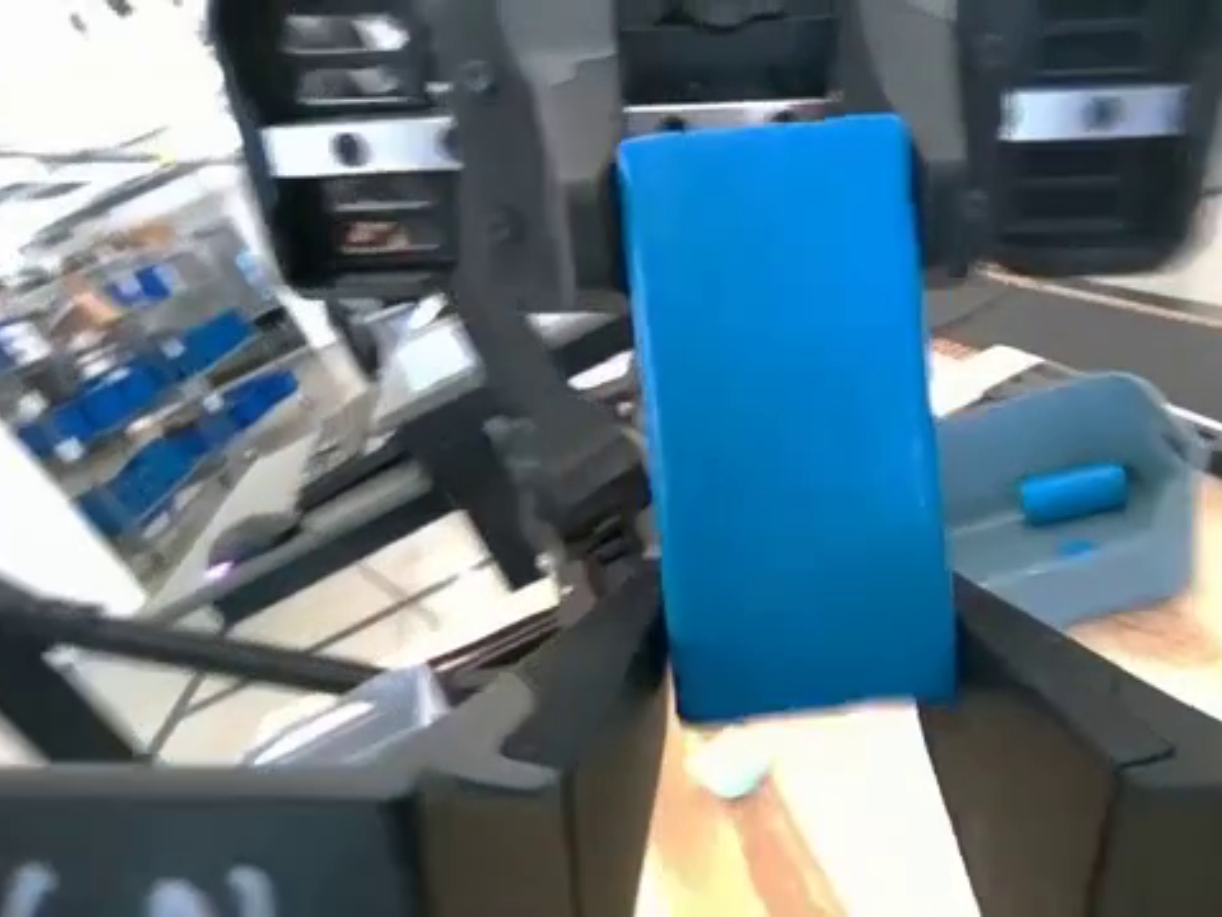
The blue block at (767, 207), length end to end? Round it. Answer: 0.06 metres
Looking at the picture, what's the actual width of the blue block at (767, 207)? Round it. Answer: 0.03 metres
